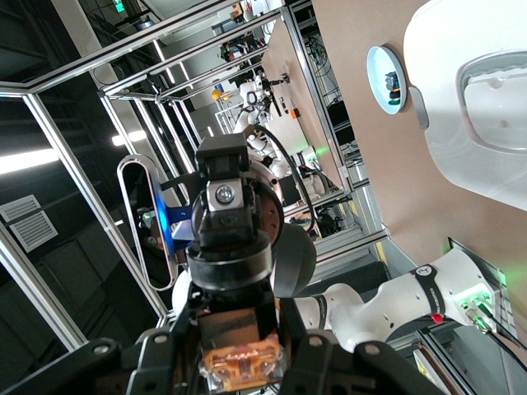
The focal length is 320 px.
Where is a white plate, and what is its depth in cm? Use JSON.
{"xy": [383, 62], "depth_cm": 80.4}
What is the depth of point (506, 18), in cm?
26.5
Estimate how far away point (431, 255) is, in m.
1.063
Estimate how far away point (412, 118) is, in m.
0.810
